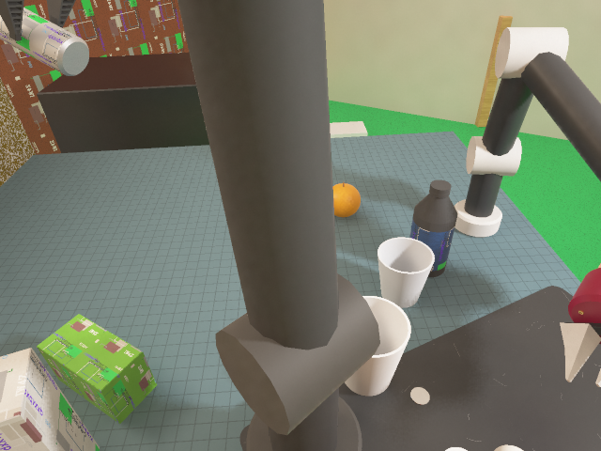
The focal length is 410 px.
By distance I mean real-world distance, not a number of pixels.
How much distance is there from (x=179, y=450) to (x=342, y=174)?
0.668m

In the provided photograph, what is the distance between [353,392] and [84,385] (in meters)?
0.325

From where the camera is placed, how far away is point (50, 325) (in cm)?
63.2

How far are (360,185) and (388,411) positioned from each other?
530 millimetres

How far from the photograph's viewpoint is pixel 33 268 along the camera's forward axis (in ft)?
2.431

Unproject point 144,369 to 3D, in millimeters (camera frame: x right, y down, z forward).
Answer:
(-194, 179, 511)

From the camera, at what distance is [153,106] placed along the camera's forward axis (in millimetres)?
1321

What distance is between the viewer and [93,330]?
0.528 m

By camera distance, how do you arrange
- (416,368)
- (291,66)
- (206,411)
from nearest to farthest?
(291,66), (206,411), (416,368)

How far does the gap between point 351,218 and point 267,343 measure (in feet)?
1.811

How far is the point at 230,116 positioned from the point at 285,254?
9.0 centimetres

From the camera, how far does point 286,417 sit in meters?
0.295

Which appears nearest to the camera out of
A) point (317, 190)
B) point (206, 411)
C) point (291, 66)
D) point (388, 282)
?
point (291, 66)

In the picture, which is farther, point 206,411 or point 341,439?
point 206,411

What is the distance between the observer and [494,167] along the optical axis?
0.686 meters

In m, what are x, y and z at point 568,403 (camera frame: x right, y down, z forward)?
(0.325, 0.216, 0.500)

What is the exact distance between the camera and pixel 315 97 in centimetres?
21.7

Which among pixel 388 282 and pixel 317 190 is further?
pixel 388 282

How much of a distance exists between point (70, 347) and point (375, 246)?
0.499 metres

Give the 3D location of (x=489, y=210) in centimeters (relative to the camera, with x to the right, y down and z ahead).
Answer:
(34.3, -2.6, 74.8)

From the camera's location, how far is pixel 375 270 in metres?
0.704

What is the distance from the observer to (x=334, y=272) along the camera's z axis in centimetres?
29.3

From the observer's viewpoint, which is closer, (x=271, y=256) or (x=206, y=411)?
(x=271, y=256)
